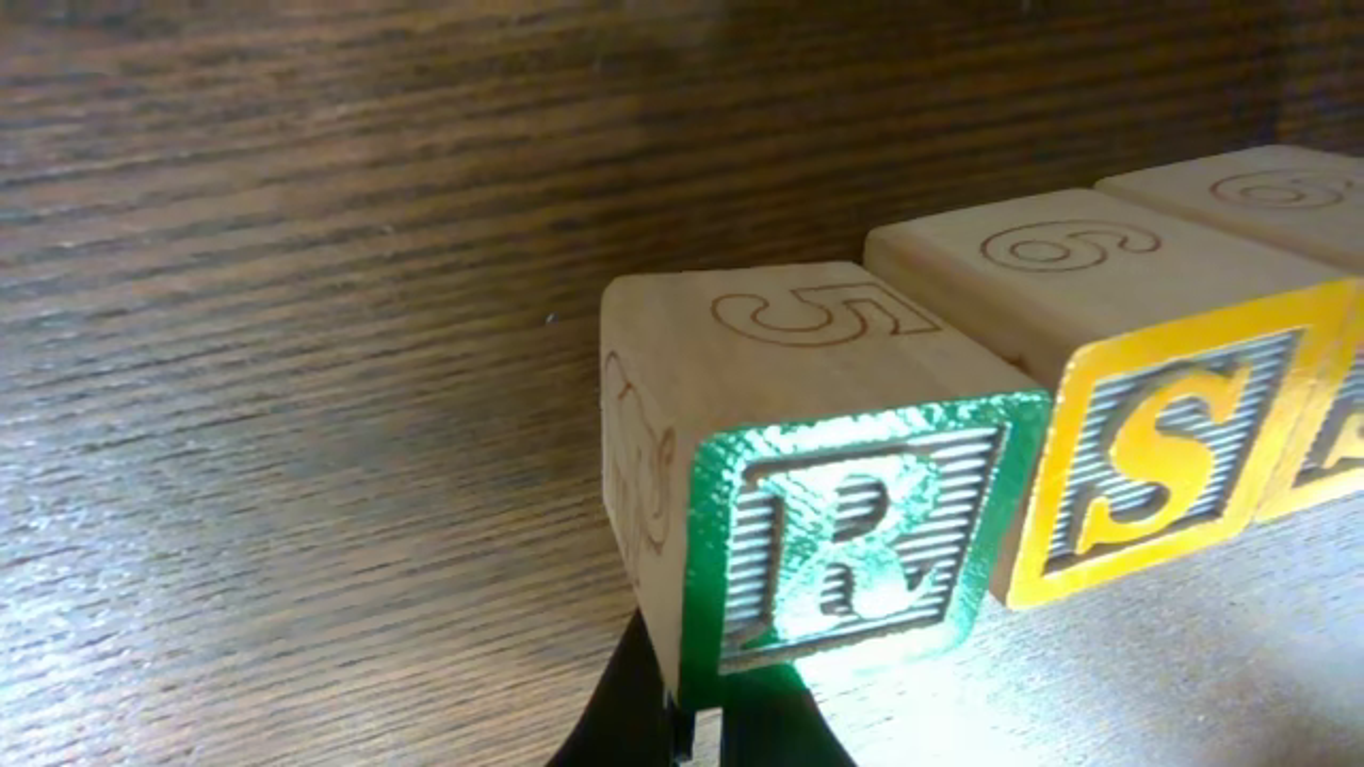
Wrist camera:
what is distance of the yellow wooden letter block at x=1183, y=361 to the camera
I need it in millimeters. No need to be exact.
57 mm
